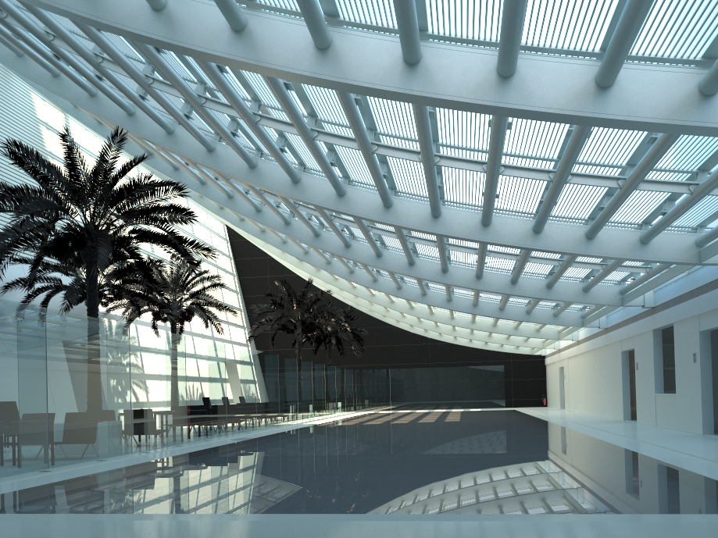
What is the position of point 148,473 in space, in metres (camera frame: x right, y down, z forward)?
(-3.23, 3.10, 10.05)

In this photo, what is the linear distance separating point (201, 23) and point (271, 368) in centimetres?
1736

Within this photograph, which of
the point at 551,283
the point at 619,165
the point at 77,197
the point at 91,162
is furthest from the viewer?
the point at 91,162

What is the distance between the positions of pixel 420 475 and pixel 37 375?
20.9ft

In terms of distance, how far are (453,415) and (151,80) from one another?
23.8m

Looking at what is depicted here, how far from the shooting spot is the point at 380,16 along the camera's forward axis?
7424 mm

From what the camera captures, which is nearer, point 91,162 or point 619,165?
point 619,165

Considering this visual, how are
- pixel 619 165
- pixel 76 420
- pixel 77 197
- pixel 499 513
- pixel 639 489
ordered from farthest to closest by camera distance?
pixel 77 197, pixel 76 420, pixel 619 165, pixel 639 489, pixel 499 513

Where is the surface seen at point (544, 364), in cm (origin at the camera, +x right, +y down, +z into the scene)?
(1161, 595, 4235)

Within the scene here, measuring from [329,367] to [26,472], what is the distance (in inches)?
968

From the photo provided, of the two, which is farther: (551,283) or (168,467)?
(551,283)

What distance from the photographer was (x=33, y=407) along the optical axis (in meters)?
10.6

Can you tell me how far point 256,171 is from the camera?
46.3ft

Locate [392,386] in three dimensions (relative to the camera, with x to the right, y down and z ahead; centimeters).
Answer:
(211, 732, 4222)

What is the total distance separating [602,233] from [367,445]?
6439mm

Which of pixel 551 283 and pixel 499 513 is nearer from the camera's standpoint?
pixel 499 513

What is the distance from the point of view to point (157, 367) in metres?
15.1

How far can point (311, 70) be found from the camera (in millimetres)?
7559

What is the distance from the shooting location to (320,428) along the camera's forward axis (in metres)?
22.9

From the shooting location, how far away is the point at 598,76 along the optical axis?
22.8 ft

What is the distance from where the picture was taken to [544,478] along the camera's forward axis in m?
8.31

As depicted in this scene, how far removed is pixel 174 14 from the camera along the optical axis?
26.0ft

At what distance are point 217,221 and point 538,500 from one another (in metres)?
40.7
